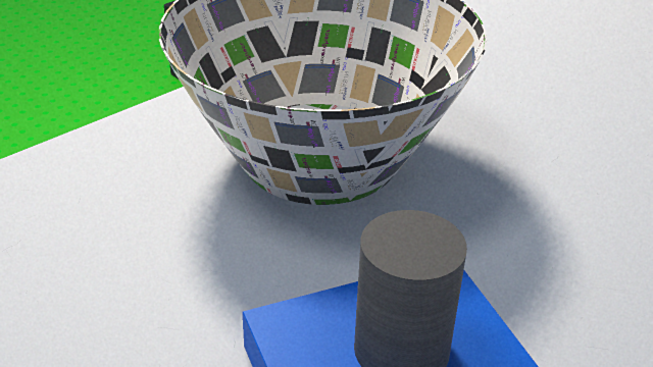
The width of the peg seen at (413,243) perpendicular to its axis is 1.8 inches.
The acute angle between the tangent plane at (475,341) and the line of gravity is 90°.
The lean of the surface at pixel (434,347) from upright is 0°.
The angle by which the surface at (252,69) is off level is 63°.
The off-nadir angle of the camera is 53°.
